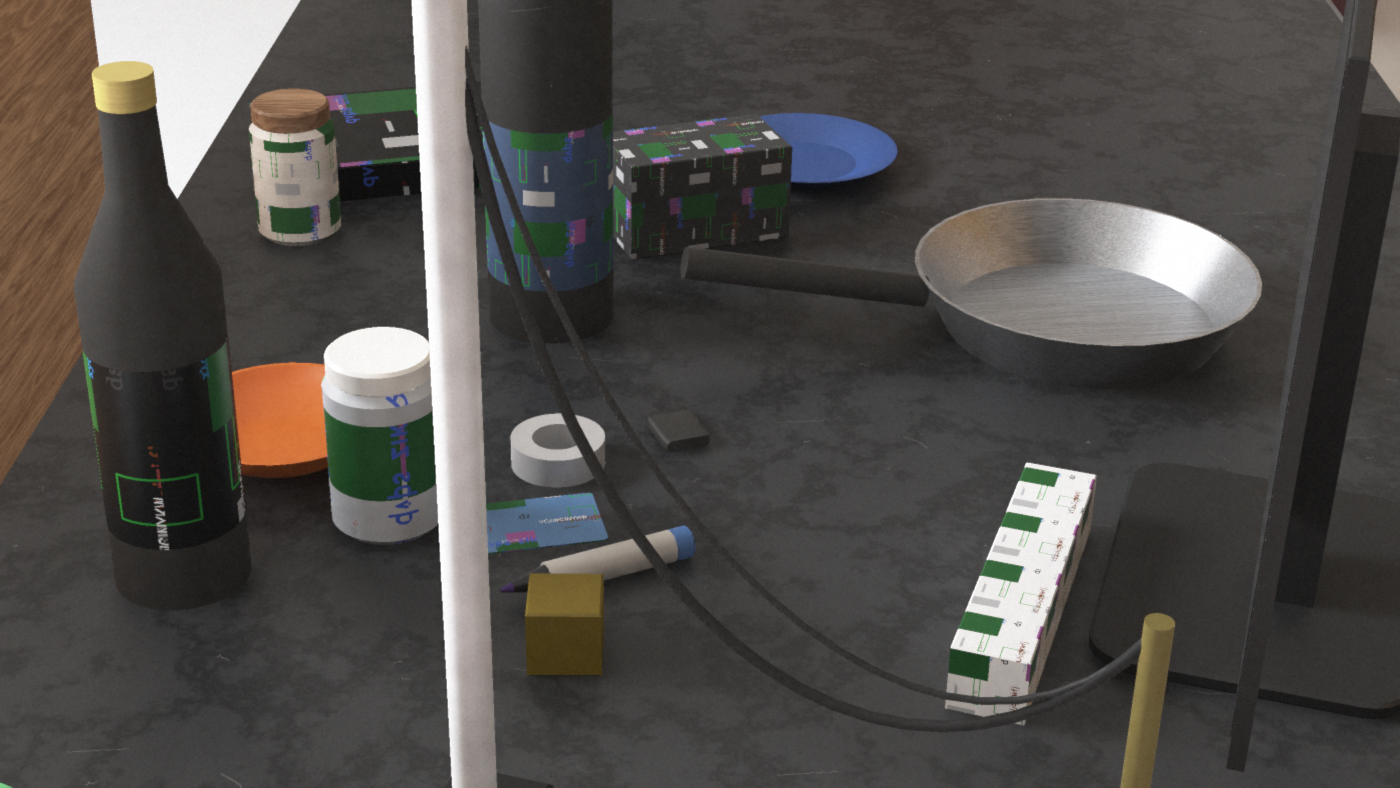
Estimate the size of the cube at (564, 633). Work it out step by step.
Physical size ~ 5.3 cm
Endpoints: (564, 574), (564, 674)
Apparent size = 674 - 574 = 100 px
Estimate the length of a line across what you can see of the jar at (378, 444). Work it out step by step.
Physical size ~ 12.5 cm
Endpoints: (373, 328), (384, 544)
Apparent size = sqrt((384 - 373)**2 + (544 - 328)**2) = 216 px
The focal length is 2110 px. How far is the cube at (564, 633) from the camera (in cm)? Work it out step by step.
Depth = focal length * physical size / apparent size = 2110 * 5.3 / 100 = 111.8 cm
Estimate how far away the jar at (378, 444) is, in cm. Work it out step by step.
Depth = focal length * physical size / apparent size = 2110 * 12.5 / 216 = 122.1 cm
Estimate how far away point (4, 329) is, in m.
2.207
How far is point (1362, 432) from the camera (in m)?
1.367
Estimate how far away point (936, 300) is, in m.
1.445
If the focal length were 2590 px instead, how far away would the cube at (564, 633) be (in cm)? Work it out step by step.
Depth = focal length * physical size / apparent size = 2590 * 5.3 / 100 = 137.3 cm
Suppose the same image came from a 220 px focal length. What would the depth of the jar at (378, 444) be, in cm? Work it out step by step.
Depth = focal length * physical size / apparent size = 220 * 12.5 / 216 = 12.7 cm
